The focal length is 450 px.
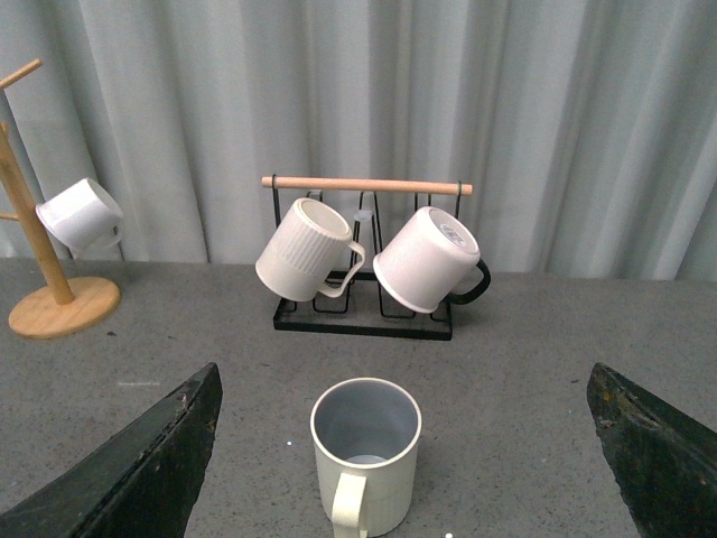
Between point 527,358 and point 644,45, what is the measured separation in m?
0.41

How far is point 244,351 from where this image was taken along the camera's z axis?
535mm

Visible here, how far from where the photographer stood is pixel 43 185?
0.64 meters

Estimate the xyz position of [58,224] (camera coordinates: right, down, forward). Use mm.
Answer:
(-357, -59, 526)

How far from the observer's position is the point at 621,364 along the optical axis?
51.4 centimetres

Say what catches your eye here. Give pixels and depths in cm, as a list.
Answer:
- cup (368,448): 40.5 cm

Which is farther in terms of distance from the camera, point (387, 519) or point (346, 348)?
point (346, 348)

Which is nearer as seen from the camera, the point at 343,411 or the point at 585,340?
the point at 343,411

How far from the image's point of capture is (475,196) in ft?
2.21

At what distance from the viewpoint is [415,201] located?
56.4cm

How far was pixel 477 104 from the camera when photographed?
606mm

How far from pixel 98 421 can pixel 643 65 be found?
74.4 centimetres

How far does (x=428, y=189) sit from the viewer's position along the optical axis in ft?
1.72

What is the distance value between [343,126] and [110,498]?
60.0 centimetres

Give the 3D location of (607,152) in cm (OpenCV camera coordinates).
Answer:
(34.5, -16.9, 61.5)

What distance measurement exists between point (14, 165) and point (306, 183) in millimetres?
331

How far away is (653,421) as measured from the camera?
78mm

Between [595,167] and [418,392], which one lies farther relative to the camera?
[595,167]
